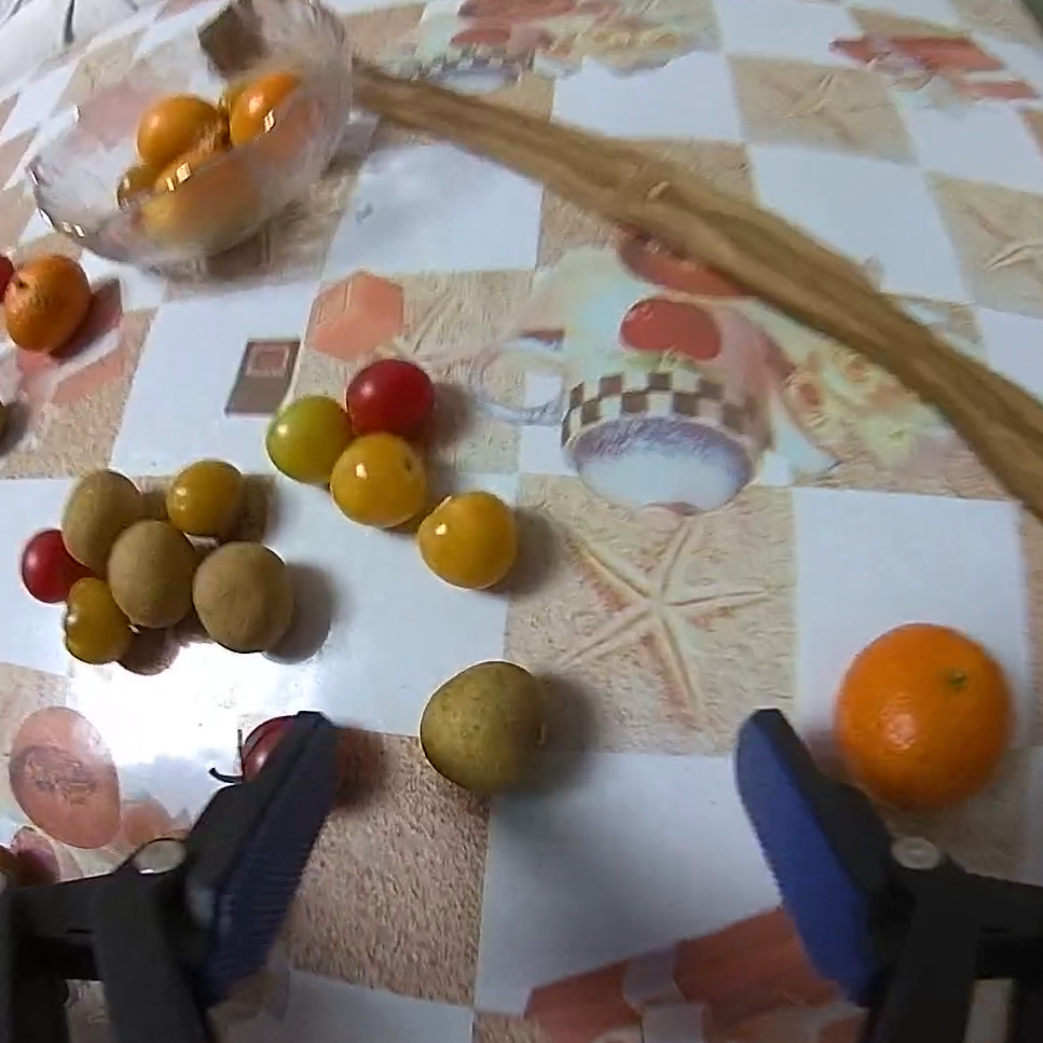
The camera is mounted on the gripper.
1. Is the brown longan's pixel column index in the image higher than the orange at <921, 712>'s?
No
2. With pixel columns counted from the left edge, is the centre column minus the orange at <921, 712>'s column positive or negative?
Negative
